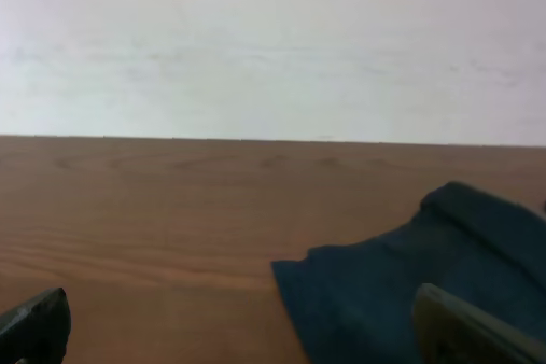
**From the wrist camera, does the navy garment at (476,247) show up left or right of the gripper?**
Hmm, right.

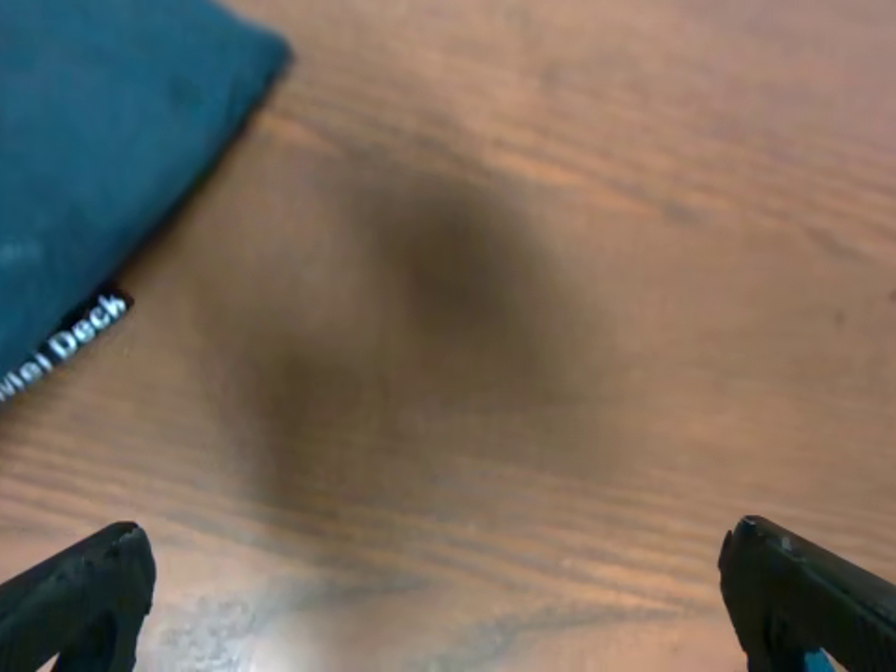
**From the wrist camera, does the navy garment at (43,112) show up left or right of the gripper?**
Hmm, left.

